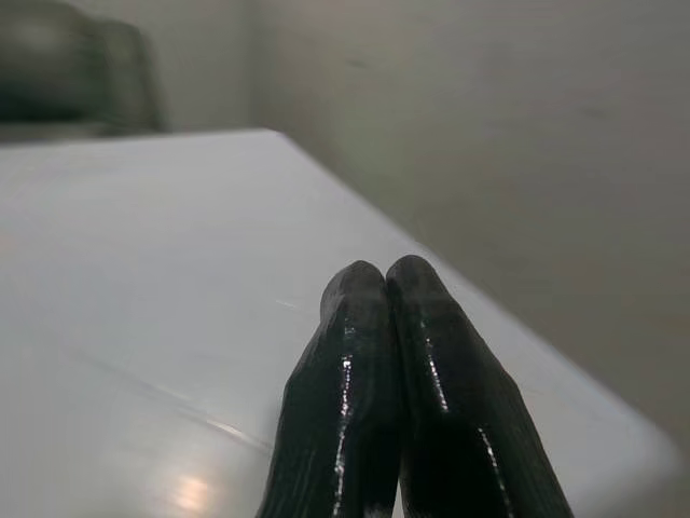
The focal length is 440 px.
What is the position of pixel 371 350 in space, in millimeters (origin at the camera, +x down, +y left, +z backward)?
(14, -4, -65)

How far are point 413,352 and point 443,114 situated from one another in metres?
0.790

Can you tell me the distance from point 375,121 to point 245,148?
291 mm

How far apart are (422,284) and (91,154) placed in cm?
94.0

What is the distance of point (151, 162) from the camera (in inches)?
32.24

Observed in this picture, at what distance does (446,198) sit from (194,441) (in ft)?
2.243

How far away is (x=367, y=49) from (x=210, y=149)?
1.274 feet

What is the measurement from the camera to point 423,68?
801 mm

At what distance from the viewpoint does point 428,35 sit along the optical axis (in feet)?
2.579

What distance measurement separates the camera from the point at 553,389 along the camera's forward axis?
240 millimetres

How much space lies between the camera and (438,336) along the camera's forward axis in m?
0.067

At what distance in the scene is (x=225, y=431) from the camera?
0.211 meters

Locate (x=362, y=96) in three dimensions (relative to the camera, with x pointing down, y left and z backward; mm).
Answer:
(-346, -44, -971)

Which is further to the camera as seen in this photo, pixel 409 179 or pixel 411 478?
pixel 409 179

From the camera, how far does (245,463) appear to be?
0.195 m

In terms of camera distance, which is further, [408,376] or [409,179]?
[409,179]

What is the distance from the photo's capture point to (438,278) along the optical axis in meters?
0.085

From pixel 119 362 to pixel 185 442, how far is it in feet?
0.274

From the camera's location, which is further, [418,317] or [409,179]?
[409,179]

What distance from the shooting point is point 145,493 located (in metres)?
0.185

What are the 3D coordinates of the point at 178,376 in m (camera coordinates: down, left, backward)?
(0.069, 0.092, -0.247)
